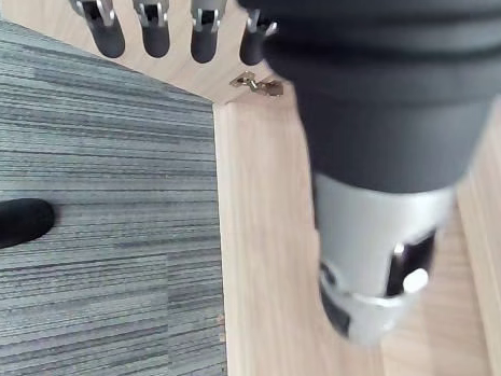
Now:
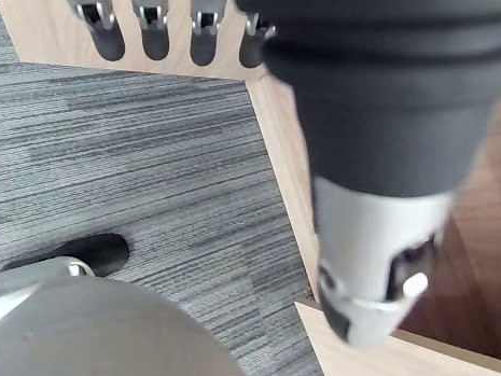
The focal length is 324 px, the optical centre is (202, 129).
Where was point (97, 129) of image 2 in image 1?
[56, 105]
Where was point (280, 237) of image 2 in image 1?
[208, 259]
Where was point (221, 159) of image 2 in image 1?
[170, 169]
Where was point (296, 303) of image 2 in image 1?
[206, 329]
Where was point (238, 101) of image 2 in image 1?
[202, 120]
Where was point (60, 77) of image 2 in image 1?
[36, 45]
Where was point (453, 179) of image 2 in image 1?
on the gripper
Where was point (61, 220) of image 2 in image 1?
out of view
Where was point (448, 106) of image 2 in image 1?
on the gripper
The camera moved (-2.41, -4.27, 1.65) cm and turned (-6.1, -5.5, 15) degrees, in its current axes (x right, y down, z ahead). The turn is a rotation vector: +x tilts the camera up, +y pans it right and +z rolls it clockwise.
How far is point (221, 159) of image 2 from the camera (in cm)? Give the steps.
Match in image 1: (170, 169)
Lens distortion: small
With the camera's turn undone = (170, 169) rotated by (6.1, 5.5, -15) degrees = (208, 137)
Disparity in y = 137 - 159 = -22 px
Pixels from centre = 137 - 129 = 8 px
Depth = (focal length · move down - pixels from centre · move ahead) / disparity = (324 · (-4.27) - 8 · 1.65) / (-22) = (-1383.48 - 13.2) / (-22) = -1396.68 / (-22) = 63.5 cm
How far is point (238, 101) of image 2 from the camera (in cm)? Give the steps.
Match in image 1: (202, 120)
Lens distortion: small
With the camera's turn undone = (202, 120) rotated by (6.1, 5.5, -15) degrees = (226, 82)
Disparity in y = 82 - 101 = -19 px
Pixels from centre = 82 - 129 = -47 px
Depth = (focal length · move down - pixels from centre · move ahead) / disparity = (324 · (-4.27) - (-47) · 1.65) / (-19) = (-1383.48 - (-77.55)) / (-19) = -1305.93 / (-19) = 68.7 cm
